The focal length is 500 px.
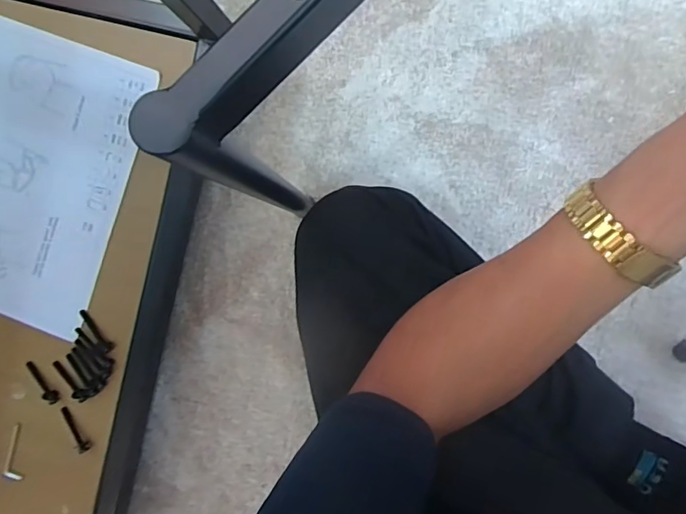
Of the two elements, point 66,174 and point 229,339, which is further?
point 229,339

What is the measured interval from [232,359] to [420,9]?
0.440 metres

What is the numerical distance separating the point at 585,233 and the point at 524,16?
346 millimetres

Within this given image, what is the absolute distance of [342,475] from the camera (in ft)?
1.081

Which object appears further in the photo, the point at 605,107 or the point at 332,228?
the point at 605,107

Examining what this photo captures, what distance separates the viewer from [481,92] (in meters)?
0.531

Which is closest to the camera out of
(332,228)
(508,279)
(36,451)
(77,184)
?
(508,279)

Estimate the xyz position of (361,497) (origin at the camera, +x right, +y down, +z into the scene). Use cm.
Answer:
(1.2, 15.7, 32.6)

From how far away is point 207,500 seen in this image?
58.9cm

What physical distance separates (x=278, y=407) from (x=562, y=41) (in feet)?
1.651

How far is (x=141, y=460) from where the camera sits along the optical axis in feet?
1.920

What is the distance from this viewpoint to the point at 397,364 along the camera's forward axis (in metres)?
0.347

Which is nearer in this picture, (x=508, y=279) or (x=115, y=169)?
(x=508, y=279)

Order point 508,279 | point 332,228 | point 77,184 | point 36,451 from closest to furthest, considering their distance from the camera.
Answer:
point 508,279
point 332,228
point 77,184
point 36,451

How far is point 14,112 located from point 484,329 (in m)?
0.501

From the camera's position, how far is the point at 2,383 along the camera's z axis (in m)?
0.589

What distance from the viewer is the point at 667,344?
0.525 m

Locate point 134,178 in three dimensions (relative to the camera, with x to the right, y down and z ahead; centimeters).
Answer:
(-21.3, -8.0, 51.0)

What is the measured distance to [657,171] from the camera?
25.5 cm

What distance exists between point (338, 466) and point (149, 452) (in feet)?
1.159

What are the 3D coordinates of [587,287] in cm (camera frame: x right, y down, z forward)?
(14.0, 1.7, 28.7)

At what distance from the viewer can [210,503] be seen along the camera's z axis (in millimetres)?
588

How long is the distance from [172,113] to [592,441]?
1.582 feet
